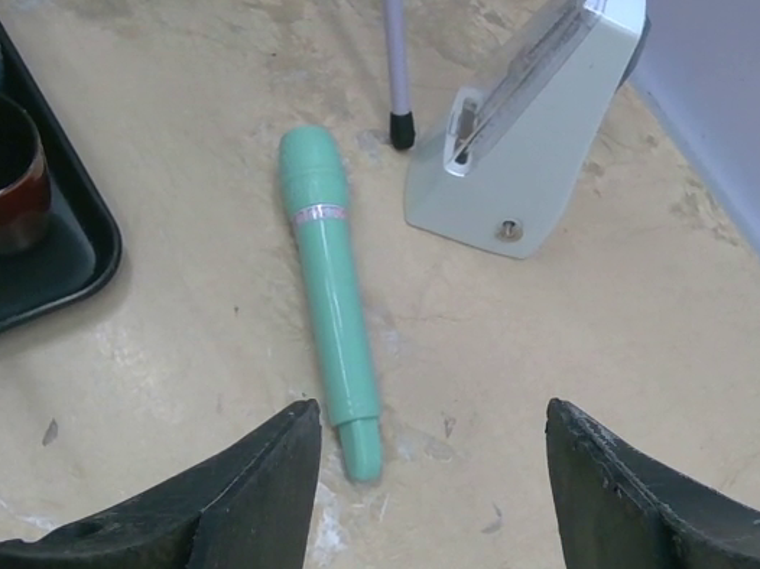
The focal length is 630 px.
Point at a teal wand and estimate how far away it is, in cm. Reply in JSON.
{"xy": [330, 301], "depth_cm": 39.5}
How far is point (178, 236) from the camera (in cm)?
40.9
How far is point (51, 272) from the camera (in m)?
0.374
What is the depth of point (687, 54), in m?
0.583
